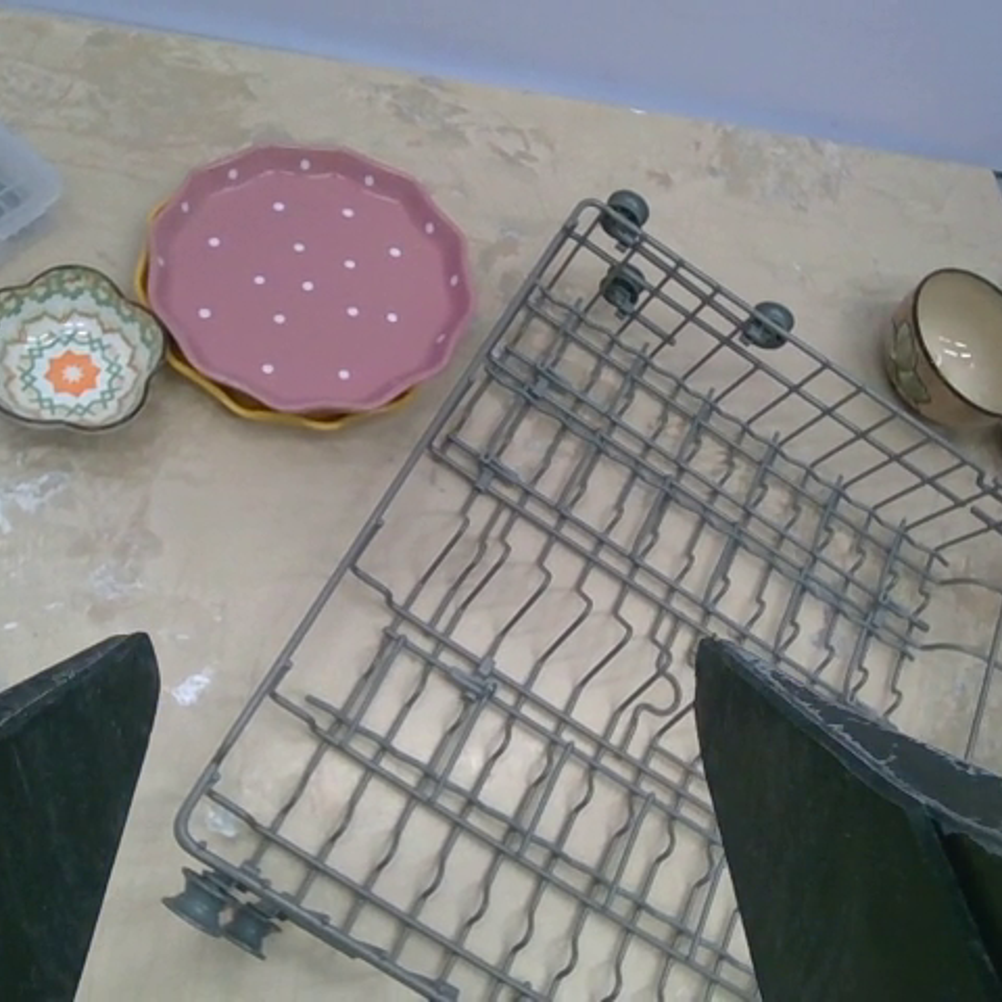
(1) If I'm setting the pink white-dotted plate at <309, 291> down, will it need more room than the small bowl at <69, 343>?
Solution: yes
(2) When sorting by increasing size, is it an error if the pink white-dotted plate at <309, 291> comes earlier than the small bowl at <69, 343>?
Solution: yes
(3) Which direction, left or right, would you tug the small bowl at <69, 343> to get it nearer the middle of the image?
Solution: right
